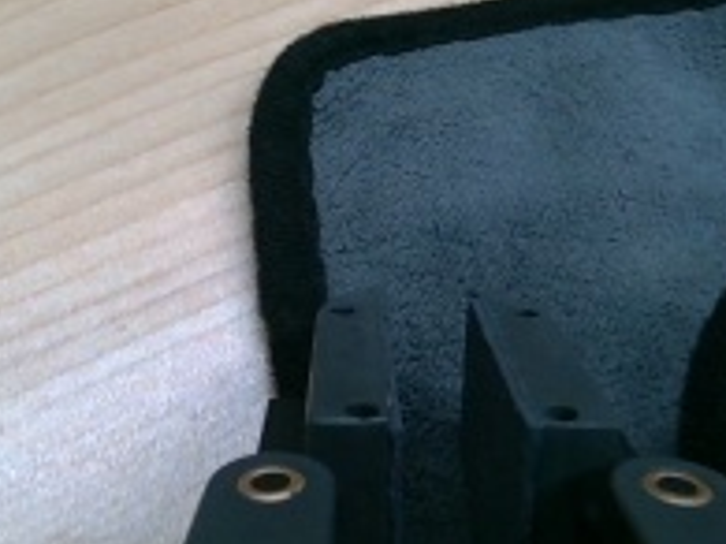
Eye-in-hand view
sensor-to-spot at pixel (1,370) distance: 113mm
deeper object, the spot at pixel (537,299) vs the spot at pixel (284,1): the spot at pixel (284,1)
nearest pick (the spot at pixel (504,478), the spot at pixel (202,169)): the spot at pixel (504,478)
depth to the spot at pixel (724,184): 142mm
